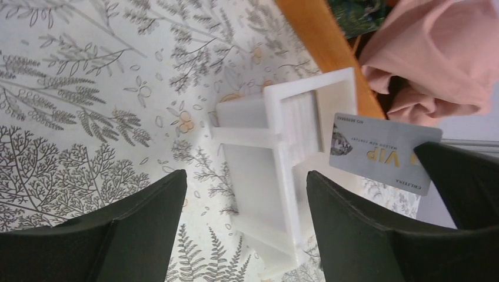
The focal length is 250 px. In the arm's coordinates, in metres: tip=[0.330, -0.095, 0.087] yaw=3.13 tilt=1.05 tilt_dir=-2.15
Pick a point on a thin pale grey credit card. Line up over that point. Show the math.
Thin pale grey credit card: at (375, 143)
Where the gripper would land: (180, 162)
Offset right in the picture ≈ 0.123 m
Offset up in the picture ≈ 0.015 m
Picture right, in the arm's axes = (cos(yaw), sin(yaw)) = (cos(3.13), sin(3.13)) = (-1.000, 0.012)
Picture up, in the arm's axes = (-sin(yaw), cos(yaw)) = (-0.012, -1.000)
Move = offset right · picture right + offset up · picture up = 0.123 · (-1.000, 0.012) + 0.015 · (-0.012, -1.000) = (-0.123, -0.014) m
Goal = tip + move = (0.330, -0.095) + (-0.123, -0.014) = (0.207, -0.109) m
Length of the move = √((-0.123)² + (-0.014)²) = 0.124 m
Lined up to begin with (within 0.02 m)? 0.124 ≥ 0.02, so no
